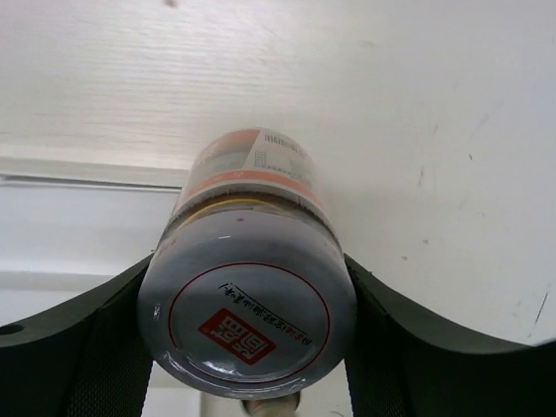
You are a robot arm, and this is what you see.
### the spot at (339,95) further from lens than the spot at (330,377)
no

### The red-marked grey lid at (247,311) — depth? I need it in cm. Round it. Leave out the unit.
10

